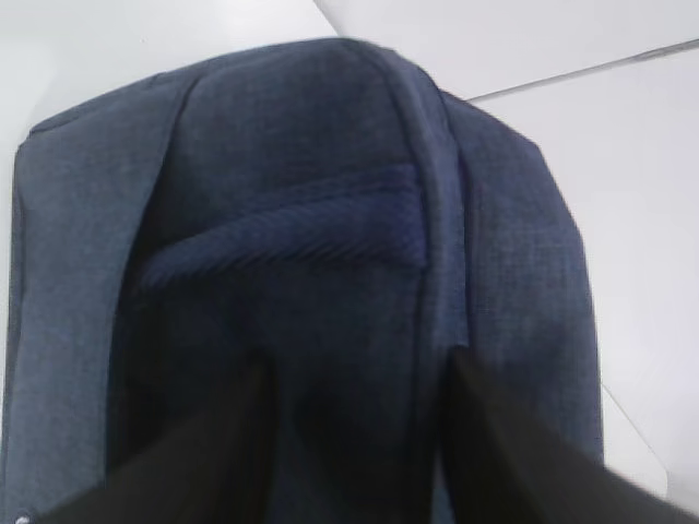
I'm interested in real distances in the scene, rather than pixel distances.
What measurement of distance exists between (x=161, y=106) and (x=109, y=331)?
0.194 feet

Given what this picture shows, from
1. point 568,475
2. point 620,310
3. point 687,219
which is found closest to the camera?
point 568,475

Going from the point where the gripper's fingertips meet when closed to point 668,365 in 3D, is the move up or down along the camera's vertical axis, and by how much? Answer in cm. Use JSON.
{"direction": "down", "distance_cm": 7.9}

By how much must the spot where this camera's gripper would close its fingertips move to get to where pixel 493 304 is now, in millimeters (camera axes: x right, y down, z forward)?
(34, -17, 15)

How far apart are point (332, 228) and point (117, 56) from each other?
0.618ft

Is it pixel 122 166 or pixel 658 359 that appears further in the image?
pixel 658 359

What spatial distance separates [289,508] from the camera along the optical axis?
0.10 meters

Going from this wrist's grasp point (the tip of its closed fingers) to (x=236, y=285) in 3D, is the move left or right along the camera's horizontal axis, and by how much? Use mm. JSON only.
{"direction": "left", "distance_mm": 26}

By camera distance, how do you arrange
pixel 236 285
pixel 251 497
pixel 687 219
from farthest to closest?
pixel 687 219 > pixel 236 285 > pixel 251 497

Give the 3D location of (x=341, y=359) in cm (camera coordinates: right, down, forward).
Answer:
(-0.2, 2.2, 10.0)

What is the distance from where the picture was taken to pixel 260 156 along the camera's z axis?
11.8cm

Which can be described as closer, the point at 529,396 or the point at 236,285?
the point at 236,285

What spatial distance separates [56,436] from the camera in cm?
14.3

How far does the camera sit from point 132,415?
0.415 feet

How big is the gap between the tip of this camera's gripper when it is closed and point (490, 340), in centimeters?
3.6

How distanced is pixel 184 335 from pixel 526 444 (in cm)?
7.8

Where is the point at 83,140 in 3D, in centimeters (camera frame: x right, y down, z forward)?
(-8.1, -3.2, 16.5)

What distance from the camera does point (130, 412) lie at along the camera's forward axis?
0.414ft

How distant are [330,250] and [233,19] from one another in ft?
0.72

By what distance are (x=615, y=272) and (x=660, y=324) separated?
78mm

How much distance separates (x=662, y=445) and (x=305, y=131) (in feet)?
2.39

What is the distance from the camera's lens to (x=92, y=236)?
148 millimetres

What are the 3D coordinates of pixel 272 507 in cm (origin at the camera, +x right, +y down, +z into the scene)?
(-1.5, 5.1, 10.5)

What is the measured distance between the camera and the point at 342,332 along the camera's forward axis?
0.10 metres

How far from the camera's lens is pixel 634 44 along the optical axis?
27.9 centimetres

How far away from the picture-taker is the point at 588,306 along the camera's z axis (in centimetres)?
15.3
